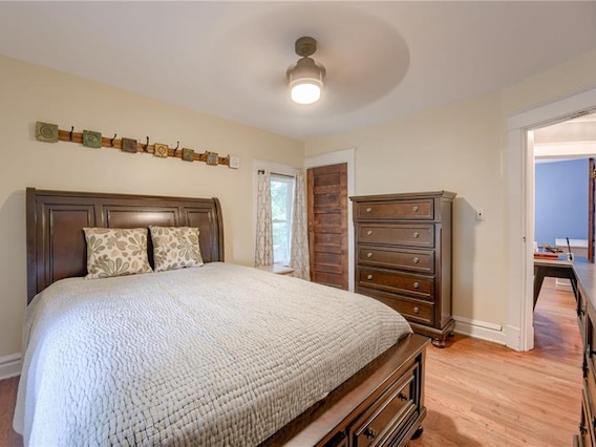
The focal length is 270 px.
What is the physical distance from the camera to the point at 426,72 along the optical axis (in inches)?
90.4

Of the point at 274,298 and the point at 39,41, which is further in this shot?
the point at 39,41

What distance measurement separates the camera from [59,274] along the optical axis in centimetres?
197

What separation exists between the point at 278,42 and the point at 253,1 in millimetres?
346

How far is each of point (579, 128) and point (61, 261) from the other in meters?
5.59

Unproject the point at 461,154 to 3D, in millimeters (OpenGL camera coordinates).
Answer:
(1650, 700, -2862)

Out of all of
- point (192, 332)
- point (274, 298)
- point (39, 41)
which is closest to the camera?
point (192, 332)

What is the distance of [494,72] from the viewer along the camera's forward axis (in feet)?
7.61

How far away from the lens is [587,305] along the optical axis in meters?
1.19

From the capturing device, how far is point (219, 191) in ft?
10.4

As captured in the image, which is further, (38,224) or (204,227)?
(204,227)

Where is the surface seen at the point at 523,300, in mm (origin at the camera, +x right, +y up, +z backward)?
(1969, -678, -2501)

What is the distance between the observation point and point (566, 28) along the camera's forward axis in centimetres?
181

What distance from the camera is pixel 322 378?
38.4 inches

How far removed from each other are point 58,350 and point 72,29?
1.97m

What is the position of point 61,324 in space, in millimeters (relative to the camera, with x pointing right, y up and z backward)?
(-982, -419, -1075)

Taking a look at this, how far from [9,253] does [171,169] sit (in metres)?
1.43

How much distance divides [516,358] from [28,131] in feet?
14.2

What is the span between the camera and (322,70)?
2.08m

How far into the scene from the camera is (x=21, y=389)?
1.24m

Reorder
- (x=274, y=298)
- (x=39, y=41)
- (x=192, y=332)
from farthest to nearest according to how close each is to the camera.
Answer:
(x=39, y=41) → (x=274, y=298) → (x=192, y=332)

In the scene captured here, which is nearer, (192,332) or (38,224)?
(192,332)

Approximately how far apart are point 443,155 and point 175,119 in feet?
9.38
